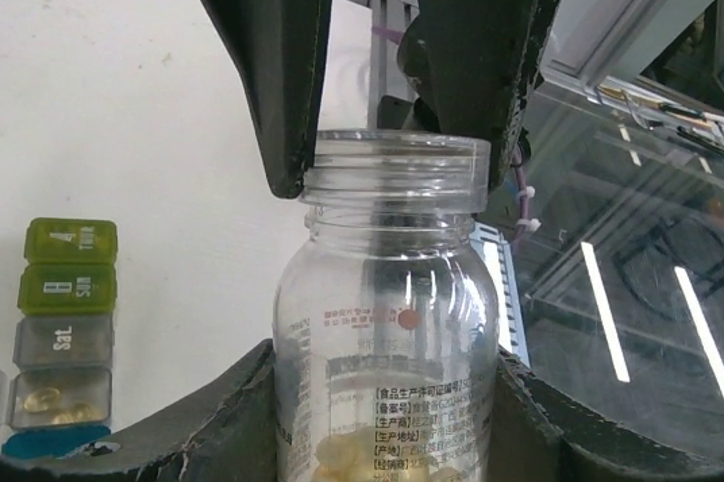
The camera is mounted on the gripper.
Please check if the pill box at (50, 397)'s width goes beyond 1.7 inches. No.
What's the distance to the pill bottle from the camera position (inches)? 3.8
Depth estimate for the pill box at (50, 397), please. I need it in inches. 9.0
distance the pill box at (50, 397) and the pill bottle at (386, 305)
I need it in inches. 8.0
